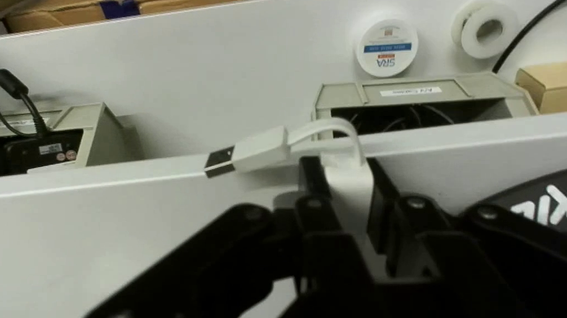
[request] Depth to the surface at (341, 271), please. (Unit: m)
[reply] Maybe 0.087 m.
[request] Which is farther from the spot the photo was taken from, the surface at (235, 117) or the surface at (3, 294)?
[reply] The more distant is the surface at (235, 117).
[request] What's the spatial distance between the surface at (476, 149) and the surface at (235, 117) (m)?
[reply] Roughly 0.393 m.
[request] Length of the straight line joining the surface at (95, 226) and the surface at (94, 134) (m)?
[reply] Looks like 0.280 m.
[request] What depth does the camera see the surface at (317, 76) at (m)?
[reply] Somewhere near 0.505 m.
